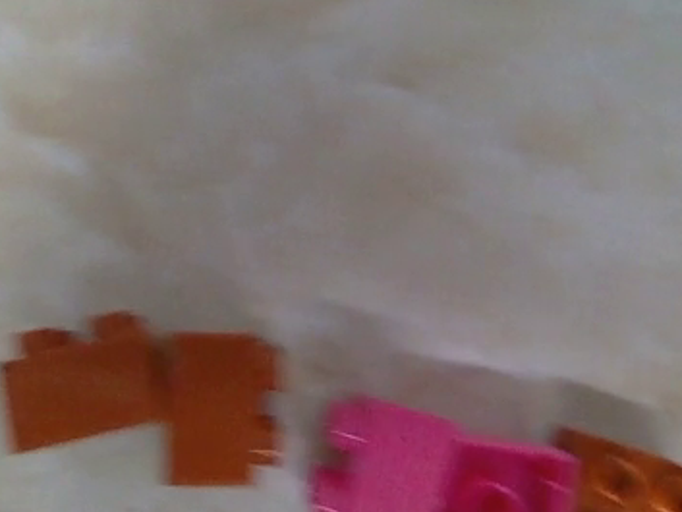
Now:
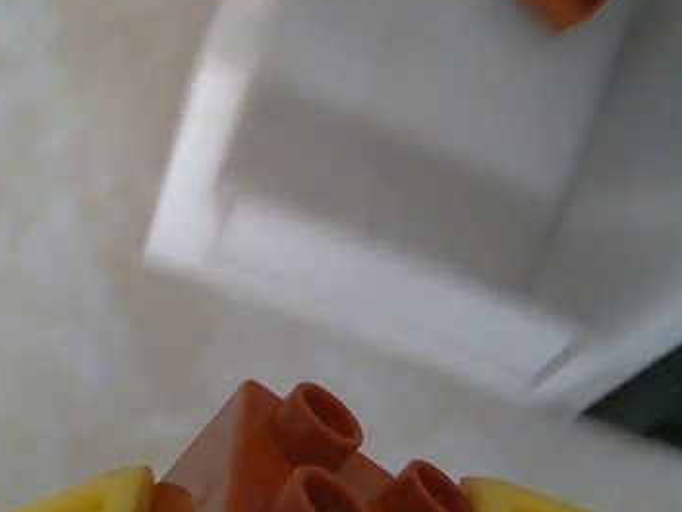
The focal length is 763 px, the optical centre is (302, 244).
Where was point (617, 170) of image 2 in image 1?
out of view
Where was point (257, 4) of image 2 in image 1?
out of view
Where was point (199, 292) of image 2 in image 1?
out of view
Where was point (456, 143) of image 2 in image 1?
out of view
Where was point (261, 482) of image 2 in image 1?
on the gripper
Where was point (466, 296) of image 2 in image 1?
out of view
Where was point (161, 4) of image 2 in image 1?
out of view
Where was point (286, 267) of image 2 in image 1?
out of view
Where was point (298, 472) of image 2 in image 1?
on the gripper
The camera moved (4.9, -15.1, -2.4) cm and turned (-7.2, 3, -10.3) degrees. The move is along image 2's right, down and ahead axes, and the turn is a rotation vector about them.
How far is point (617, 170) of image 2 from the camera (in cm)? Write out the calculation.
Match in image 1: out of view, so can't triangulate
Estimated depth ≈ 20.8 cm
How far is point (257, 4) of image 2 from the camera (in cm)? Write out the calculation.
Match in image 1: out of view, so can't triangulate
Estimated depth ≈ 14.2 cm
